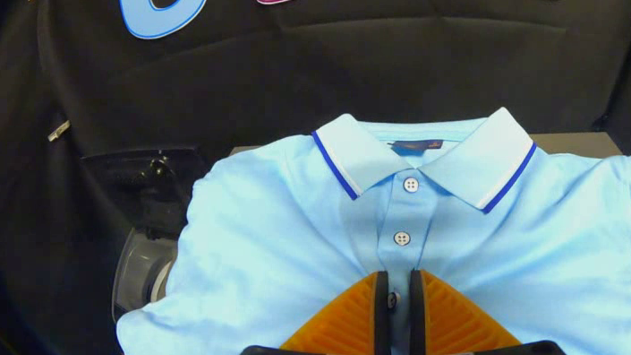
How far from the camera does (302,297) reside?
0.149 m

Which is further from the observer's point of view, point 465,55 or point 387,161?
point 465,55

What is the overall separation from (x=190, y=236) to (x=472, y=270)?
7.19 inches

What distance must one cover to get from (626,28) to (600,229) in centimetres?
68.8

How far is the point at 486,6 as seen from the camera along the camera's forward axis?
1.350ft

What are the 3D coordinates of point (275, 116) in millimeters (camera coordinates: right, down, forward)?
(-108, -172, 732)

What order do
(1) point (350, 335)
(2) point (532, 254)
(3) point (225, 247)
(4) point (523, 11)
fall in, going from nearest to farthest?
1. (1) point (350, 335)
2. (2) point (532, 254)
3. (3) point (225, 247)
4. (4) point (523, 11)

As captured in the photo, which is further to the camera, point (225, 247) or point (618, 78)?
point (618, 78)

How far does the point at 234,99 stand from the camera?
2.314 ft

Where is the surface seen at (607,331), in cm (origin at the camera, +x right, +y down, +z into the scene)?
(13.5, 9.9, 7.1)

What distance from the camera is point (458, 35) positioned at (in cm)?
48.3

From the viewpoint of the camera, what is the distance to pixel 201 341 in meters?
0.136

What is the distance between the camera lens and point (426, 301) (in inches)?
4.19

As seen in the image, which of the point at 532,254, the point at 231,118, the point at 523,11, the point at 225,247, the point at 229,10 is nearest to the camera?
the point at 532,254

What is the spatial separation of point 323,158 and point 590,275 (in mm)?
203

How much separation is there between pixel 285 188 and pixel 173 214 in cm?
36.4

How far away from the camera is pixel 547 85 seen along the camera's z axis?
1.630 ft

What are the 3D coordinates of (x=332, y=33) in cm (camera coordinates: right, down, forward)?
(1.7, -34.1, 54.8)

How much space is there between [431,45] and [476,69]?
4.79 inches

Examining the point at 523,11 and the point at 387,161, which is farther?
the point at 523,11

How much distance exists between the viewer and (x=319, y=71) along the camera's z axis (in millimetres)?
622

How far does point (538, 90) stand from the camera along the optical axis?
0.517 metres

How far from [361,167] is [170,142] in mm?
811
